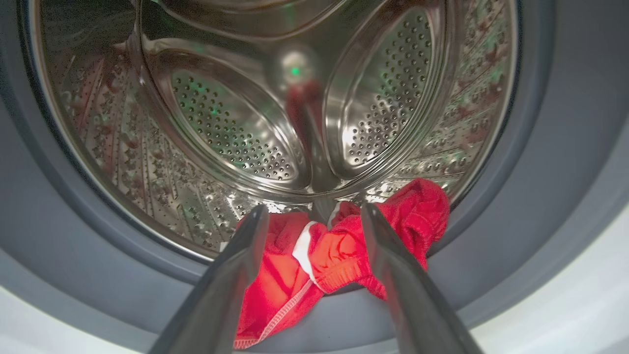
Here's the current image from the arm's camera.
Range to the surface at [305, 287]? About 183 millimetres
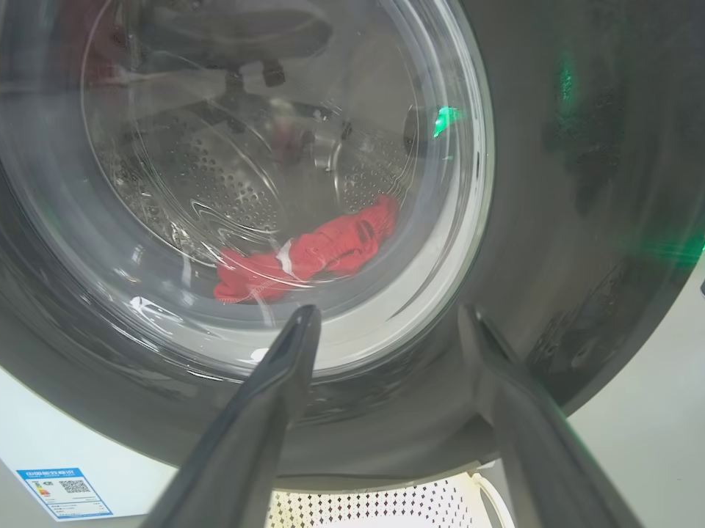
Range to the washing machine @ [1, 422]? About 357 millimetres
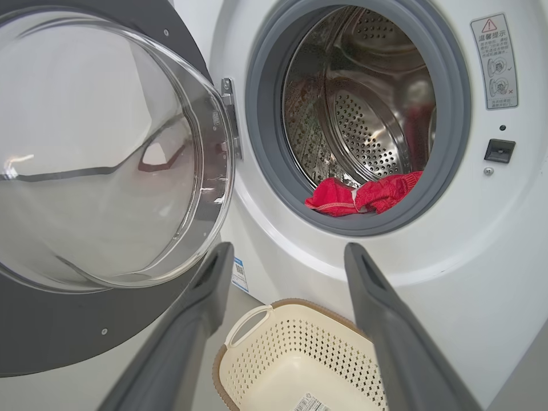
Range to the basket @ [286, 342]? About 571 millimetres
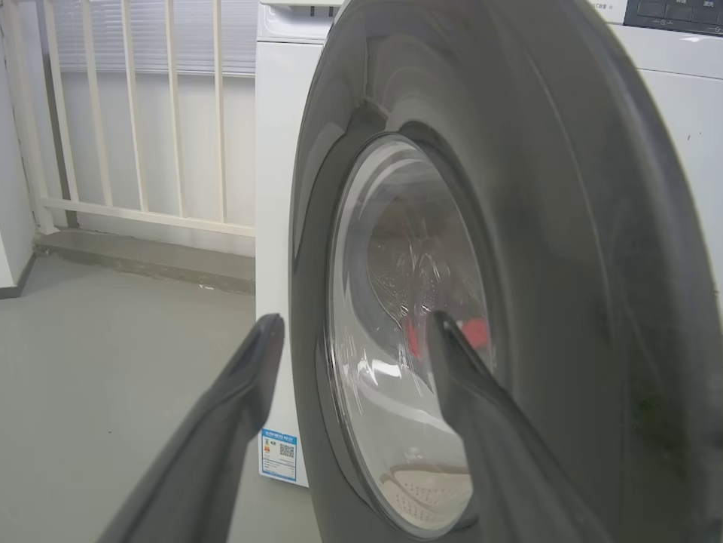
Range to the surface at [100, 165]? About 1387 millimetres
